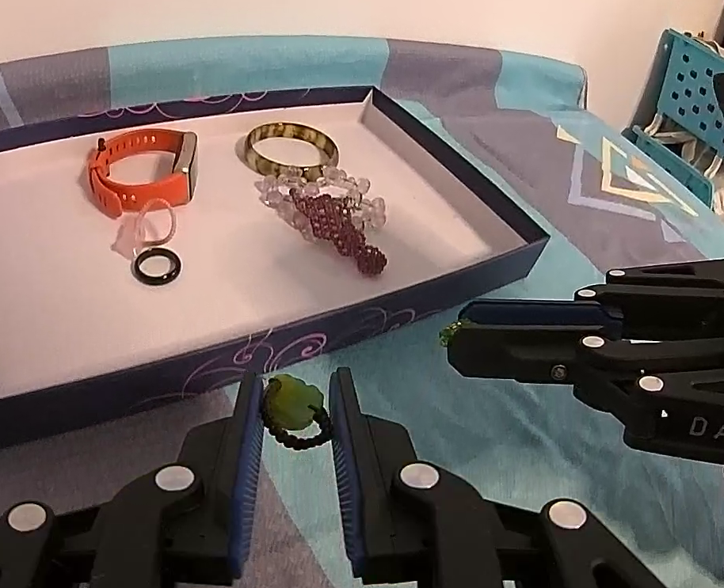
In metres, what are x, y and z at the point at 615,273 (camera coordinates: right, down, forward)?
(0.106, -0.007, 0.184)

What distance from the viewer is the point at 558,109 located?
22.34 inches

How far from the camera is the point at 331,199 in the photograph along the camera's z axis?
0.267 m

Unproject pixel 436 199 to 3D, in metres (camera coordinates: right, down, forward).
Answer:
(0.050, -0.062, 0.315)

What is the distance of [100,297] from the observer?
193 millimetres

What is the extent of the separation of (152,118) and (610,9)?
2.204 feet

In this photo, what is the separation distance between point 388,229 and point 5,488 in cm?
23.0

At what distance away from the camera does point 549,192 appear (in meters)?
0.362

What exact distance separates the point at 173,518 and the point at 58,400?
3.63 inches

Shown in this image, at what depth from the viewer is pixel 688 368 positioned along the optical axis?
0.382 feet

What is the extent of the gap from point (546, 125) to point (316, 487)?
0.442 metres

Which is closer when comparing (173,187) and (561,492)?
(561,492)

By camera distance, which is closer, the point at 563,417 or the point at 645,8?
the point at 563,417

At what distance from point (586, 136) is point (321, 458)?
0.468m

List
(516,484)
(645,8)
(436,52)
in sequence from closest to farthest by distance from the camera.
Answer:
1. (516,484)
2. (436,52)
3. (645,8)

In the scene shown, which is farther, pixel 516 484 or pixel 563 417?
pixel 563 417

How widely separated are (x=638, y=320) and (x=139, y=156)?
27.9 centimetres

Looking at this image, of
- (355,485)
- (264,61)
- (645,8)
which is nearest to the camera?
(355,485)

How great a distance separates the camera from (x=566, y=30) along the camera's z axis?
0.553 meters

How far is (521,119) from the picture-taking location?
0.457 metres

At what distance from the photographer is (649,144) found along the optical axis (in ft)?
2.654

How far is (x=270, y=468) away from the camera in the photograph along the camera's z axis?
167mm

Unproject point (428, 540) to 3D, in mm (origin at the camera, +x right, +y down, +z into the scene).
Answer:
(12, 39, 71)
